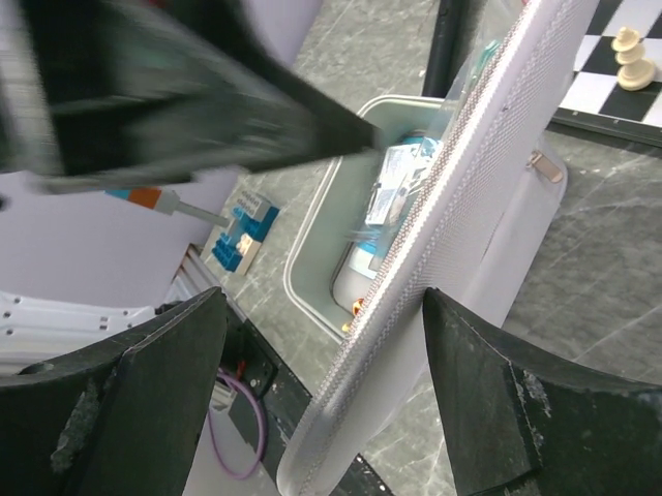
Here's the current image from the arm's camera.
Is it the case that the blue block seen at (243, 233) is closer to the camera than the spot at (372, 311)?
no
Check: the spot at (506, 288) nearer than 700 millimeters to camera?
yes
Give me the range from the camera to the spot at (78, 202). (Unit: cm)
approximately 68 centimeters
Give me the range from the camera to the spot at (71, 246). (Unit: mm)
approximately 706 millimeters
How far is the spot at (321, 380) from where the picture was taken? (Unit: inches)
approximately 20 inches
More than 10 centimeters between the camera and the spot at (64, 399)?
no
